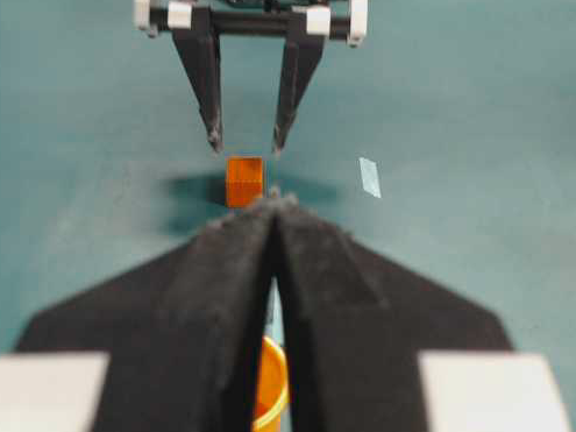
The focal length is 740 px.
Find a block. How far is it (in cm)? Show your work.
Pixel: (243, 178)
Opposite edges: (225, 182), (264, 182)
Apparent span = 264 - 225 = 39 px
Real span: about 2.8 cm
Distance from the camera = focal length * real span / apparent span = 740 * 2.8 / 39 = 53.1 cm
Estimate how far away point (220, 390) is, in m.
0.067
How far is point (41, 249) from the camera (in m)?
0.495
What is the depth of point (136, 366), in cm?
6.3
